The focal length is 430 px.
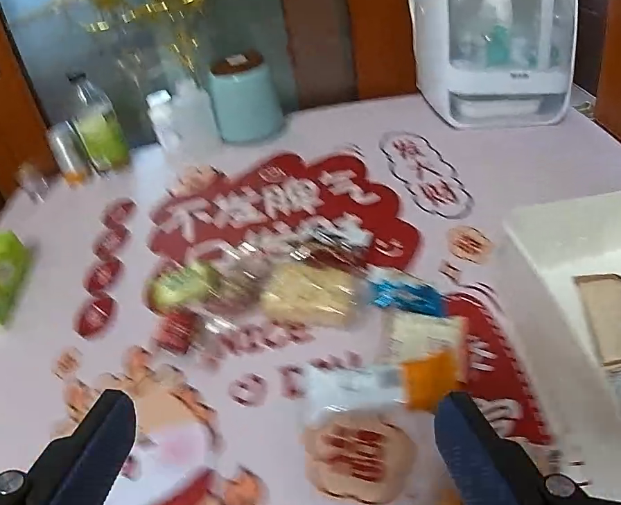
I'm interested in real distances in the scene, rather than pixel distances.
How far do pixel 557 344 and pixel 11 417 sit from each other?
1.739ft

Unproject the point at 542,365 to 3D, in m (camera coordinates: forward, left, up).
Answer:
(0.328, -0.207, -0.096)

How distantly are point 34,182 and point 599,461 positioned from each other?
0.886 m

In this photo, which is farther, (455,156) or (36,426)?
(455,156)

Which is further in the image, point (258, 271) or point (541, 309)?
point (258, 271)

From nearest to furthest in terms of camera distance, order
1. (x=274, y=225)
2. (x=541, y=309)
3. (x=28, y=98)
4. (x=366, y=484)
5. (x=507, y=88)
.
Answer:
1. (x=366, y=484)
2. (x=541, y=309)
3. (x=274, y=225)
4. (x=507, y=88)
5. (x=28, y=98)

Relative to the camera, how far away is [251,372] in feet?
1.222

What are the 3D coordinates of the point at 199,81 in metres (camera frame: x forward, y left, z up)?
(0.663, 0.181, 0.291)

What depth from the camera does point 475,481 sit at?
0.083 meters

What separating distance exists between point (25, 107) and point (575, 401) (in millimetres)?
902

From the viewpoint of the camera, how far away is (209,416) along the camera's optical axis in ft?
1.124

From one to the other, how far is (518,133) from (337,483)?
0.595 metres

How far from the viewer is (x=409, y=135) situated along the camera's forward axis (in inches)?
25.48

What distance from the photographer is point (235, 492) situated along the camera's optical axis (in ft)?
0.952

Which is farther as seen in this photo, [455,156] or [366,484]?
[455,156]

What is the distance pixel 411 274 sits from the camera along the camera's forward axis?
17.21 inches

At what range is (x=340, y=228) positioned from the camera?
19.72 inches

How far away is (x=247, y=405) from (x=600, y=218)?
1.336ft

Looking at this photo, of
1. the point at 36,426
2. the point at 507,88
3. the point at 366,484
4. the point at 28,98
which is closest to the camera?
the point at 366,484

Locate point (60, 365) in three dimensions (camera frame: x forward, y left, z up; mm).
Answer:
(396, 272, -121)

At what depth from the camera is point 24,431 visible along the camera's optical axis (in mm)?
337

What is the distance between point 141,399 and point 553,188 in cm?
56.8

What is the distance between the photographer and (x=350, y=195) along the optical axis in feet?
1.800
